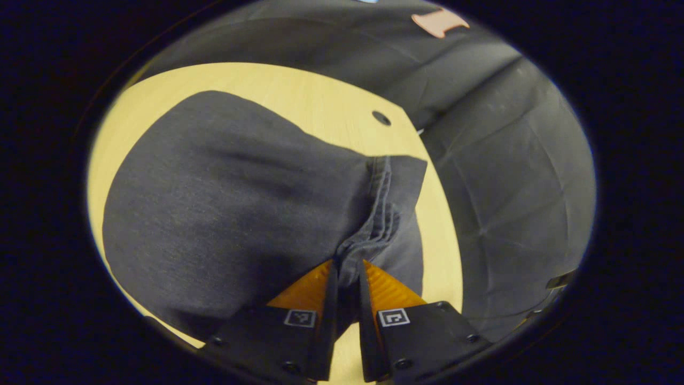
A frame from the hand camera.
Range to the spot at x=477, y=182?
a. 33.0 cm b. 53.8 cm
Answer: b
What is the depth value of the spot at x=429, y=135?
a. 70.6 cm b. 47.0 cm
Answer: a
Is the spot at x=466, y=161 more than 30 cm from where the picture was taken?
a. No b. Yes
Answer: b
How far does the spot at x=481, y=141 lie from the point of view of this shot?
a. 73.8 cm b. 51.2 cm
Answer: b
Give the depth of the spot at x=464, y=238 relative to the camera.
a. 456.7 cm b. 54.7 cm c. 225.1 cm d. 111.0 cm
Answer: b
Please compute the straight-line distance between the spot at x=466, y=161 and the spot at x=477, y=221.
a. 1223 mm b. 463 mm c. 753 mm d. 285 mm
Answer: d
